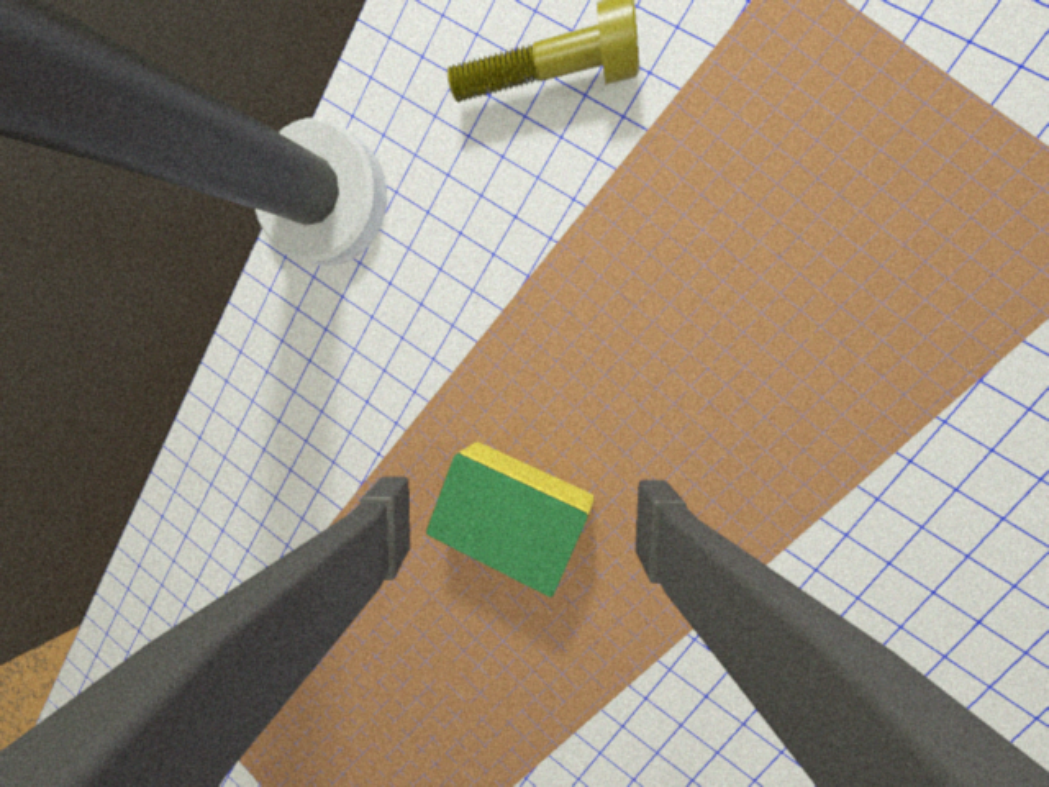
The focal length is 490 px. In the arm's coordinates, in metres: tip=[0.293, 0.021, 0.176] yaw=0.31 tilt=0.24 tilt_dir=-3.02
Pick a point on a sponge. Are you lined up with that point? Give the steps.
Sponge: at (510, 517)
Spot straight below the gripper: (578, 436)
Error right in the picture ≈ -0.034 m
Error up in the picture ≈ -0.043 m
Picture right, in the arm's axes = (cos(yaw), sin(yaw)) = (cos(0.31), sin(0.31)) = (0.952, 0.305)
Picture up, in the arm's axes = (-sin(yaw), cos(yaw)) = (-0.305, 0.952)
Move = error right × picture right + error up × picture up = -0.034 × (0.952, 0.305) + (-0.043) × (-0.305, 0.952) = (-0.019, -0.051) m
Goal = tip + move = (0.293, 0.021) + (-0.019, -0.051) = (0.274, -0.030) m
Length of the move = √((-0.019)² + (-0.051)²) = 0.054 m
Lined up (within 0.02 m)? 0.054 ≥ 0.02, so no
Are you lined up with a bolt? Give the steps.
Bolt: at (556, 56)
Spot straight below the gripper: (578, 436)
Error right in the picture ≈ -0.014 m
Error up in the picture ≈ 0.213 m
Picture right, in the arm's axes = (cos(yaw), sin(yaw)) = (cos(0.31), sin(0.31)) = (0.952, 0.305)
Picture up, in the arm's axes = (-sin(yaw), cos(yaw)) = (-0.305, 0.952)
Move = error right × picture right + error up × picture up = -0.014 × (0.952, 0.305) + 0.213 × (-0.305, 0.952) = (-0.078, 0.199) m
Goal = tip + move = (0.293, 0.021) + (-0.078, 0.199) = (0.215, 0.220) m
Length of the move = √((-0.078)² + 0.199²) = 0.214 m
Lined up (within 0.02 m)? 0.214 ≥ 0.02, so no
